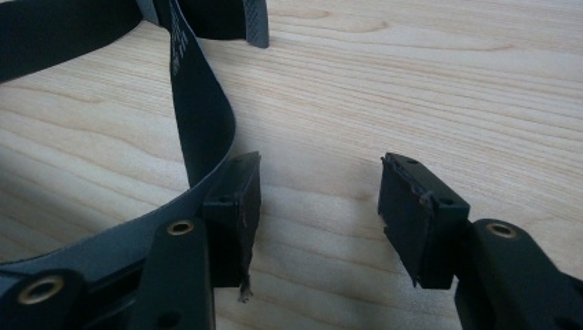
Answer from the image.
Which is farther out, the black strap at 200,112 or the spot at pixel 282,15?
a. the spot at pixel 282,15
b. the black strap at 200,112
a. the spot at pixel 282,15
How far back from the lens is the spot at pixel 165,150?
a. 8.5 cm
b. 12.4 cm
b. 12.4 cm
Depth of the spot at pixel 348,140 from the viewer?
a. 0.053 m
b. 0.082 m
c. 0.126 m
c. 0.126 m
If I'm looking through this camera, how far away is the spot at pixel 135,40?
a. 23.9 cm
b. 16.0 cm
b. 16.0 cm
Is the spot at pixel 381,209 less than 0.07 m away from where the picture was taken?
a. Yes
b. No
b. No
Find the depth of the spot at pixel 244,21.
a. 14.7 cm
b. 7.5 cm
a. 14.7 cm
